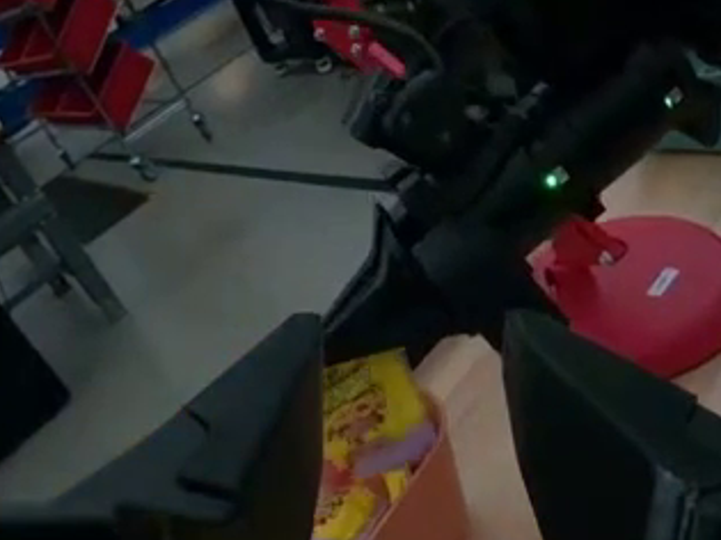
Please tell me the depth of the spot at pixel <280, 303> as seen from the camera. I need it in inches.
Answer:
94.1 inches.
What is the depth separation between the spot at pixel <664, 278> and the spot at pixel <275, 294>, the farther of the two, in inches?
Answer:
77.3 inches.
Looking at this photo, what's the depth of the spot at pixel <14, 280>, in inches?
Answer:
114.0 inches.
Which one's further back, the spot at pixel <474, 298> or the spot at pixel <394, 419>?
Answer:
The spot at pixel <394, 419>.
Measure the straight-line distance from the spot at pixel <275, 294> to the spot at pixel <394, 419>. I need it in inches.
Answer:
82.0 inches.
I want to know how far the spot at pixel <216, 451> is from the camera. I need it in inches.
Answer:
2.6 inches.
